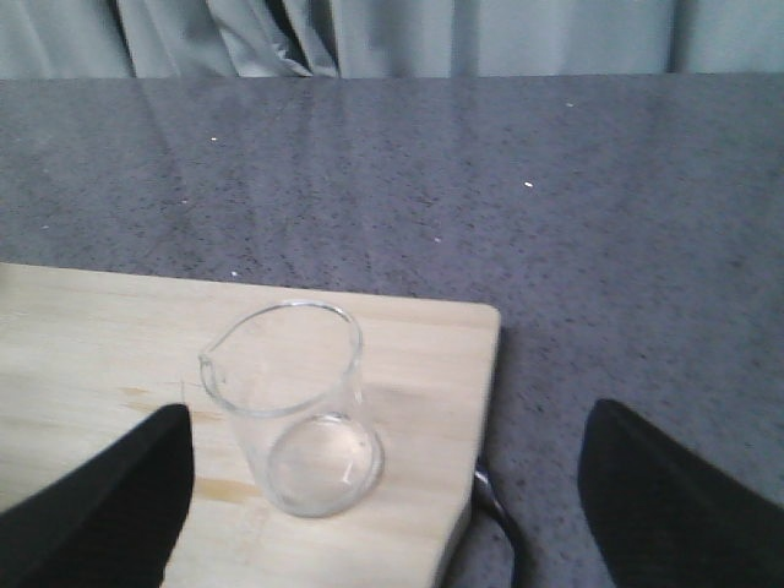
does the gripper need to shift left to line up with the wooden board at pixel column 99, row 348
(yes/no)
Yes.
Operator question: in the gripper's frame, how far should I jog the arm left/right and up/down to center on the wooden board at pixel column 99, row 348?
Move 13.9 cm to the left and 5.9 cm down.
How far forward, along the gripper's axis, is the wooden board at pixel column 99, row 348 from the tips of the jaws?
Roughly 16.0 cm ahead of the tips.
